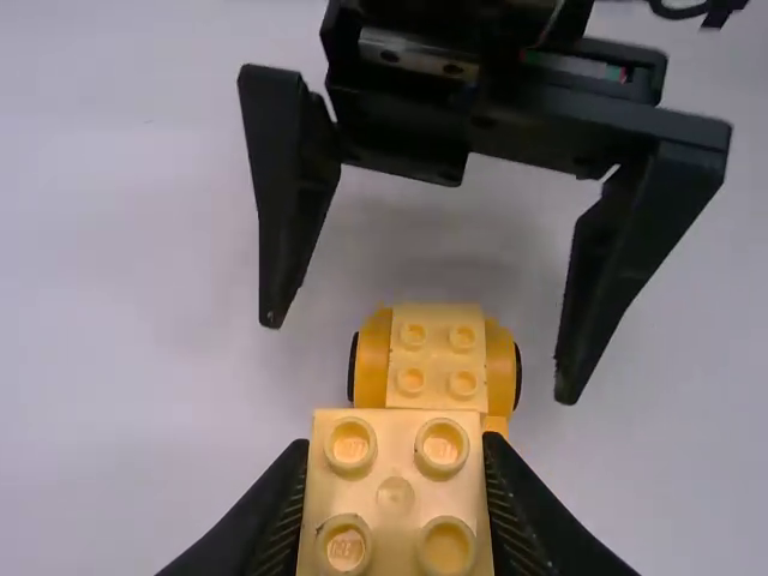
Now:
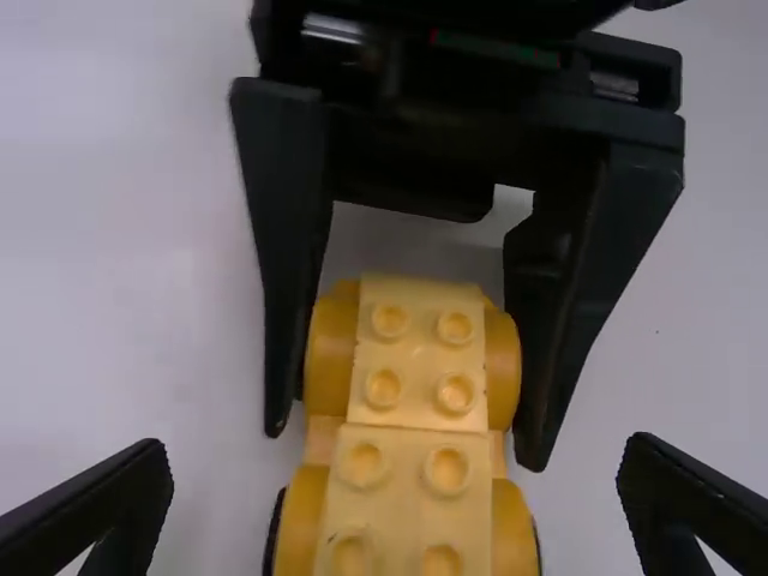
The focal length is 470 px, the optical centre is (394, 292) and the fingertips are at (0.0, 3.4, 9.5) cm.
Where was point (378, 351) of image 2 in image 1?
[406, 355]
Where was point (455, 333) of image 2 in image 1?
[462, 341]
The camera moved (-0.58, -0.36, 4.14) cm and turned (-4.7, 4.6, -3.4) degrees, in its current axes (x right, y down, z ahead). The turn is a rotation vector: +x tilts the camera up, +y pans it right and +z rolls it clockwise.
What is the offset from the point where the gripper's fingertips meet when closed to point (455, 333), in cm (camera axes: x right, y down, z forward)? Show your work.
In image 1: (462, 341)
Lens distortion: small
Without the rotation = (462, 341) rotated by (4.7, -4.6, 3.4) degrees = (422, 305)
Shift in x = 422 - 455 = -33 px
Pixels from centre = 422 - 394 = 28 px
Depth = (focal length * move right - pixels from centre * move ahead) / shift = (470 * (-0.58) - 28 * 4.14) / (-33) = (-272.6 - 115.92) / (-33) = -388.52 / (-33) = 11.8 cm
Right of the camera = (x - centre x) * depth / focal length = (455 - 394) * 11.8 / 470 = 1.5 cm
Down from the camera = (y - centre y) * depth / focal length = (333 - 292) * 11.8 / 470 = 1.0 cm
From the fingertips = (right, down, depth) - fingertips = (1.5, 1.0, 11.8) - (0.0, 3.4, 9.5) = (1.5, -2.4, 2.3) cm
Would the fingertips close on that exact spot? no
